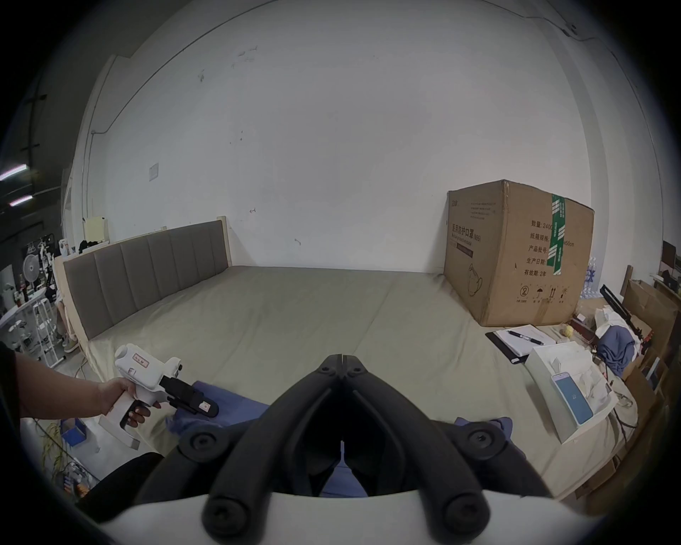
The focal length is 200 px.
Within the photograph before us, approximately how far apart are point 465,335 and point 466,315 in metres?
0.145

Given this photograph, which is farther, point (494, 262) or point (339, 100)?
point (339, 100)

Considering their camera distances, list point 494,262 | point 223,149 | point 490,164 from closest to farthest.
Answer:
point 494,262
point 490,164
point 223,149

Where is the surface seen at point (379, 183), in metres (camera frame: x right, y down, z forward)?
(0.226, -0.514, 1.081)

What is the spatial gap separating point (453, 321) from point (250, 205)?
1.379 meters

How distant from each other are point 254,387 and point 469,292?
2.697 ft

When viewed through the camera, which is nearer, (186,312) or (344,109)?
(186,312)

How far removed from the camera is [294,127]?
105.4cm

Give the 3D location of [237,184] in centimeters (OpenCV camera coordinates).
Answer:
(-73.6, -63.5, 124.6)

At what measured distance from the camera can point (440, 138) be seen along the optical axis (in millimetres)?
913

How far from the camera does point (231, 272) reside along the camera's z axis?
125.1 centimetres

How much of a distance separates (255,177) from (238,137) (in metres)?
0.366

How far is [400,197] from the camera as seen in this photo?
3.544ft

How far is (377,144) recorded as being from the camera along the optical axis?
1007mm

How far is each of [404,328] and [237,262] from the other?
1.332m

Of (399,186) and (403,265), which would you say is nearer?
(399,186)

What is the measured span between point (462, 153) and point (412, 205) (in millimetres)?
467

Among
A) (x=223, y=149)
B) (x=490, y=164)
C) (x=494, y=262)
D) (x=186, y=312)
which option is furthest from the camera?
(x=223, y=149)

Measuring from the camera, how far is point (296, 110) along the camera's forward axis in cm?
101.3

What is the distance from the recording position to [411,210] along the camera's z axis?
108.9 cm

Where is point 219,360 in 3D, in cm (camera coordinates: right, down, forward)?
(-32.9, 23.9, 45.6)

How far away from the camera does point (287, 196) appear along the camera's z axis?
120.9cm

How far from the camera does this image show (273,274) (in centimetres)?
118.4
